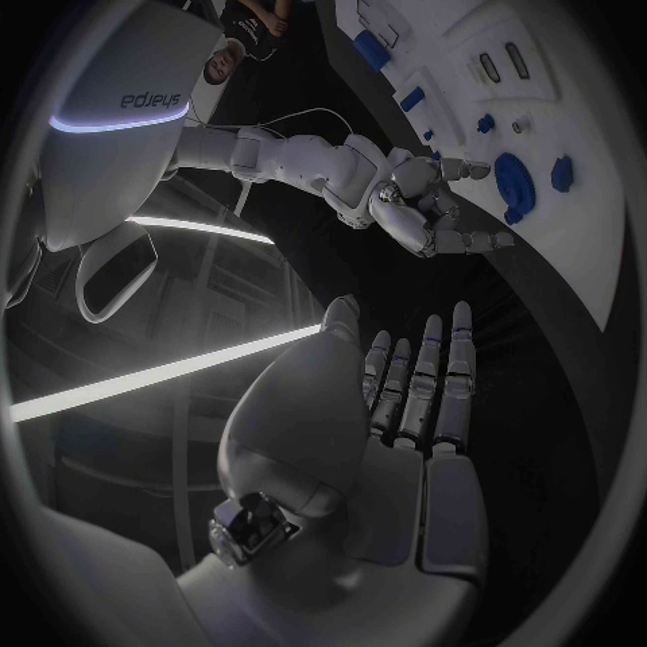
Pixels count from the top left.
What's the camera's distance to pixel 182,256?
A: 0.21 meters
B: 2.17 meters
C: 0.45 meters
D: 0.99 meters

B: 2.17 meters

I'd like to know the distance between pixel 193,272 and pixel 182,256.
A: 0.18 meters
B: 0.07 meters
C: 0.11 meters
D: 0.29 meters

D: 0.29 meters

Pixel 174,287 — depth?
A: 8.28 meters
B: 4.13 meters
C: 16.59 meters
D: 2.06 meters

D: 2.06 meters

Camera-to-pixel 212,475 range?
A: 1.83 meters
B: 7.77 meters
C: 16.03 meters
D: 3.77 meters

A: 1.83 meters

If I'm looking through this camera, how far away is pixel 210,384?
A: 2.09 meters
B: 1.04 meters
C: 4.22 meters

A: 2.09 meters

